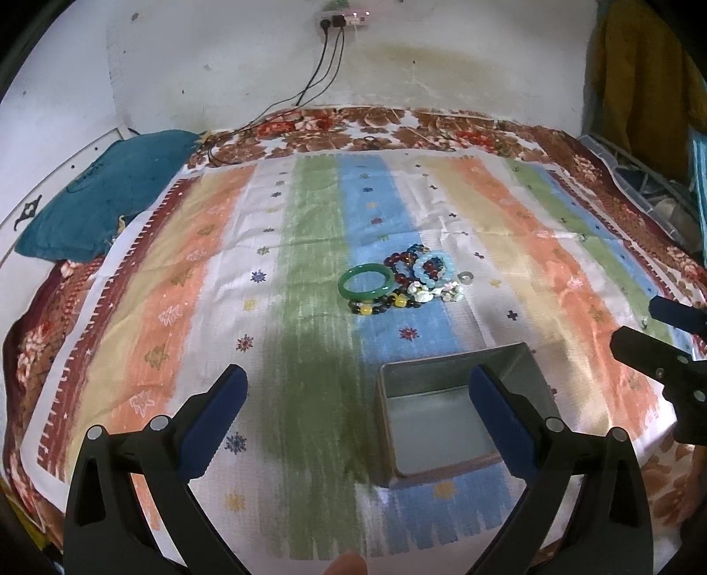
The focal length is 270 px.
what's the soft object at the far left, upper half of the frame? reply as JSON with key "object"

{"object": "pillow"}

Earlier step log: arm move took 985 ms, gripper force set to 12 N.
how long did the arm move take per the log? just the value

985 ms

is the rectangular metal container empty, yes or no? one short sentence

Yes, there's nothing inside it.

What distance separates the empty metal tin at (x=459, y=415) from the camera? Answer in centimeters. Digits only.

23.6

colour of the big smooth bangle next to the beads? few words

Green

